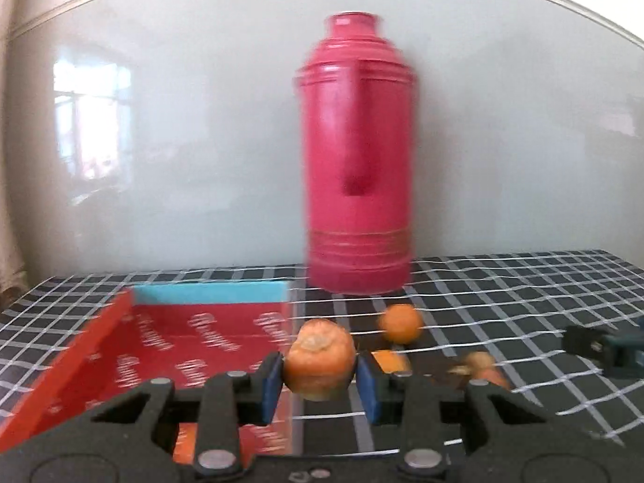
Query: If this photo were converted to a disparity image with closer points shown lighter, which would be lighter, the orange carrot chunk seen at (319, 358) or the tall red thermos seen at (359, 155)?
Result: the orange carrot chunk
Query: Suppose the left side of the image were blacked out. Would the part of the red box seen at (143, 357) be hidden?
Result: yes
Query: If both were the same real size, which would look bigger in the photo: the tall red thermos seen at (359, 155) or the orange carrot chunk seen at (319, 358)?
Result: the orange carrot chunk
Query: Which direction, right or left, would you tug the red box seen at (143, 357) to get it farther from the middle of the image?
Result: left
